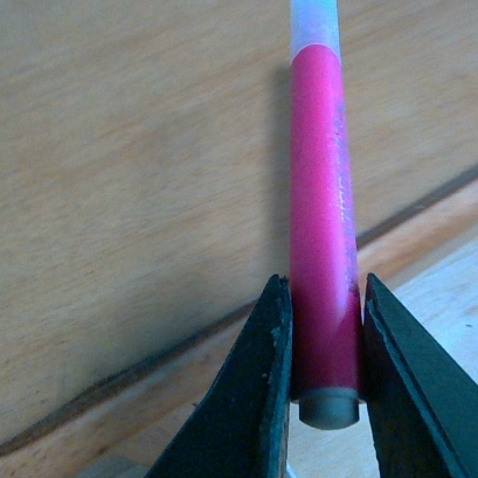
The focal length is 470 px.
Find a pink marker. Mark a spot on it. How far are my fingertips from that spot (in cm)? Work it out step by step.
Where the fingertips would meet: at (320, 290), depth ≈ 10.2 cm
Pink marker: at (324, 274), depth ≈ 9.8 cm
Ahead = object depth − fingertip depth = 9.8 − 10.2 = -0.4 cm
Right of the fingertips ≈ 0.0 cm
Down from the fingertips ≈ -0.4 cm
Distance = √(ahead² + right² + down²) = √((-0.4)² + 0.0² + (-0.4)²) = 0.6 cm
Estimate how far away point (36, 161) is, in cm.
18.1
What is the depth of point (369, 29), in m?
0.21
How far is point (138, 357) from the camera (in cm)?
13.3
